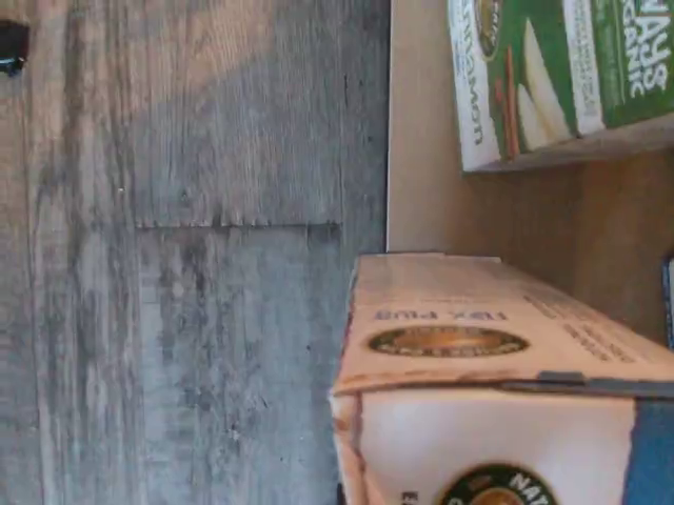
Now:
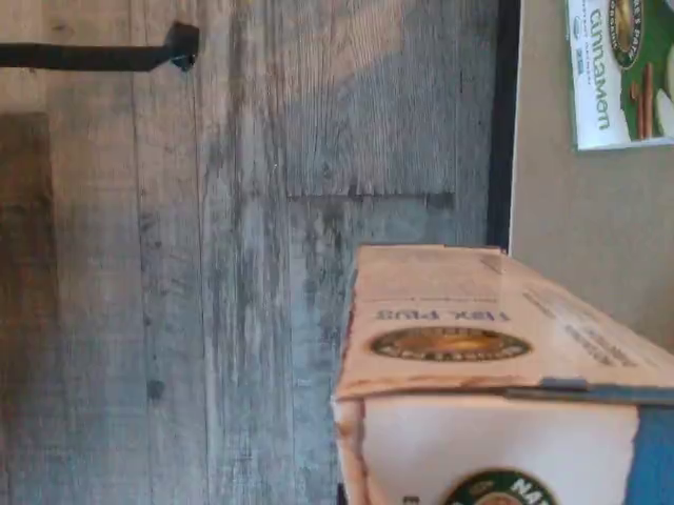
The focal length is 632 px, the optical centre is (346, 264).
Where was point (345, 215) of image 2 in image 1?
[209, 250]
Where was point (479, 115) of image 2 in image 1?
[370, 129]
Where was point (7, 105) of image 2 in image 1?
out of view
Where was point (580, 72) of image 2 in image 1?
[458, 70]
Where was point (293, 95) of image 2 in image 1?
[141, 104]
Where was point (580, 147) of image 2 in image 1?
[465, 169]
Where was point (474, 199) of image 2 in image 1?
[366, 231]
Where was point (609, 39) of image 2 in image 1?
[475, 20]
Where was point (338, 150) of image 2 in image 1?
[198, 172]
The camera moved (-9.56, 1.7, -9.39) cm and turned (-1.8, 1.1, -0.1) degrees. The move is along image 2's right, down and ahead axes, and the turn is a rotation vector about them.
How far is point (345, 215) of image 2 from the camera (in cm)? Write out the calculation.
Match in image 1: (209, 250)
Lens distortion: small
Without the rotation = (209, 250) rotated by (1.8, -1.1, 0.1) degrees = (196, 230)
Shift in x = 196 - 345 = -149 px
Pixels from centre = 196 - 346 = -150 px
Depth = (focal length * move right - pixels from centre * move ahead) / shift = (632 * (-9.56) - (-150) * (-9.39)) / (-149) = (-6041.92 - 1408.5) / (-149) = -7450.42 / (-149) = 50.0 cm
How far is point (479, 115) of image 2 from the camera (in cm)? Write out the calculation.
Match in image 1: (370, 129)
Lens distortion: small
Without the rotation = (370, 129) rotated by (1.8, -1.1, 0.1) degrees = (358, 108)
Shift in x = 358 - 479 = -121 px
Pixels from centre = 358 - 346 = 12 px
Depth = (focal length * move right - pixels from centre * move ahead) / shift = (632 * (-9.56) - 12 * (-9.39)) / (-121) = (-6041.92 - (-112.68)) / (-121) = -5929.24 / (-121) = 49.0 cm
